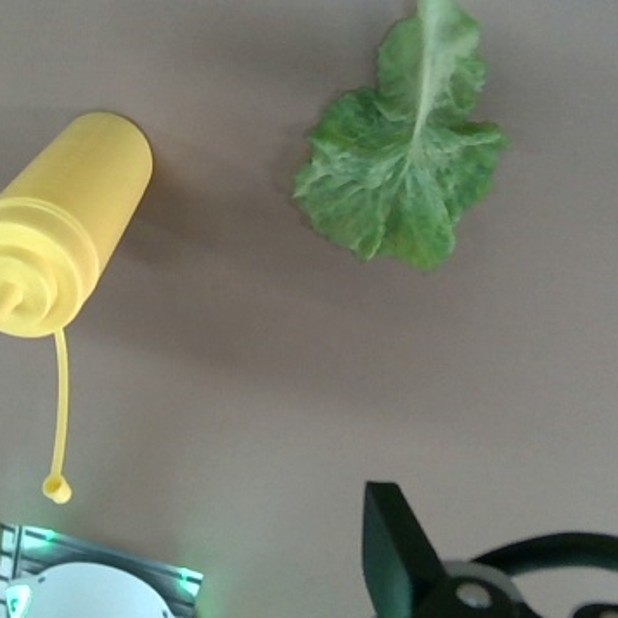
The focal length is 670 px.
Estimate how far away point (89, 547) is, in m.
0.63
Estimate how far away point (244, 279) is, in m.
0.47
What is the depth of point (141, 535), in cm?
61.4
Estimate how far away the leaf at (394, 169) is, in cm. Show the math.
Physical size ≈ 15.0 cm
Opposite edges: (344, 248), (480, 37)
Size in the image = sqrt((480 - 344)^2 + (248 - 37)^2) = 251 px
Depth = focal length * physical size / size in the image = 670 * 15.0 / 251 = 40.0 cm
